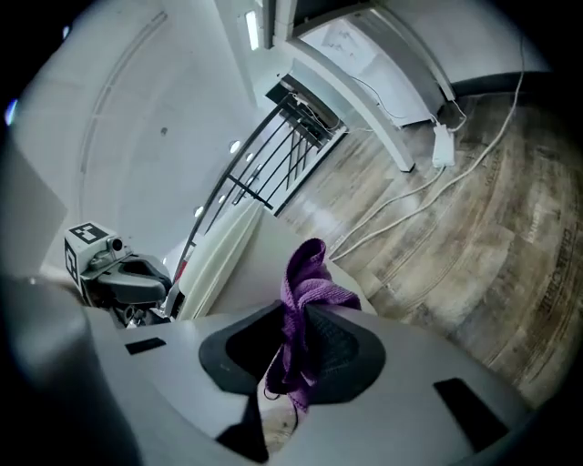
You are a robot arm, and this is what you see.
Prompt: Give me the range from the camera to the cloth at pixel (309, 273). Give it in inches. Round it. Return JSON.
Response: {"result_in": 5}

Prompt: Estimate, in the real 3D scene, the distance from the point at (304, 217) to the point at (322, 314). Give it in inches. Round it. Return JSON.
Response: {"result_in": 42}

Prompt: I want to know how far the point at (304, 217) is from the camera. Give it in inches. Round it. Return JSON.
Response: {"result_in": 44}

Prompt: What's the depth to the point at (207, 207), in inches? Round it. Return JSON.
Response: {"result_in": 78}

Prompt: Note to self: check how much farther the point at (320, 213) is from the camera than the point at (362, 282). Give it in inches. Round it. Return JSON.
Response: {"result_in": 21}

